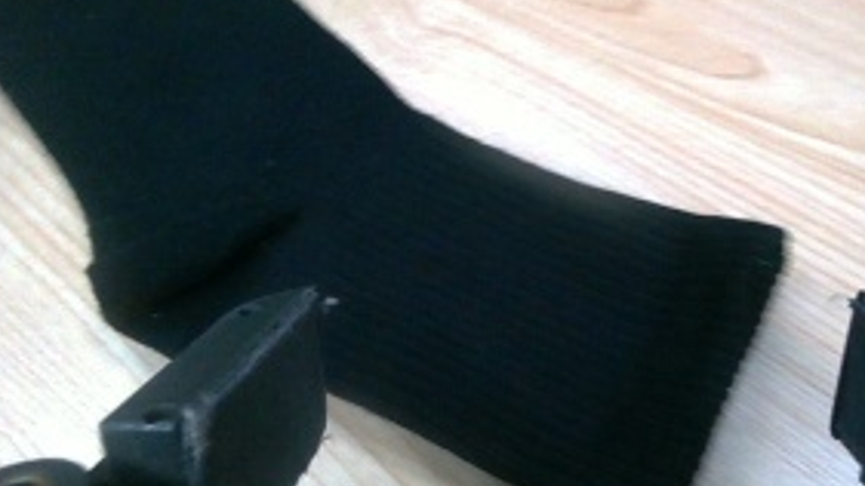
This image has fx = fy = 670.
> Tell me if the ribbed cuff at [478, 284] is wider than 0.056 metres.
Yes
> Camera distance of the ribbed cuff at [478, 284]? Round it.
Estimated at 16 centimetres.
